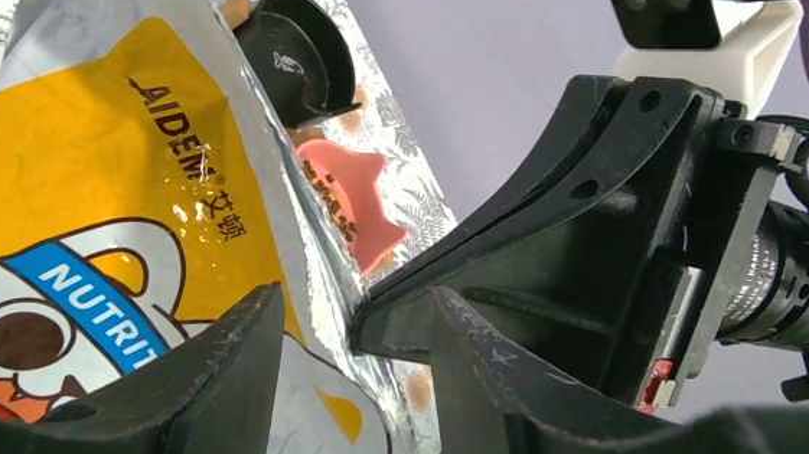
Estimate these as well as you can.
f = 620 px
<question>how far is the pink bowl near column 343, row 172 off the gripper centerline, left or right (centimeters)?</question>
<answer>About 1.5 centimeters left.</answer>
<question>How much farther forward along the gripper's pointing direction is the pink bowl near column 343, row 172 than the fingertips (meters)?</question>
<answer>The pink bowl near column 343, row 172: 0.330 meters.</answer>
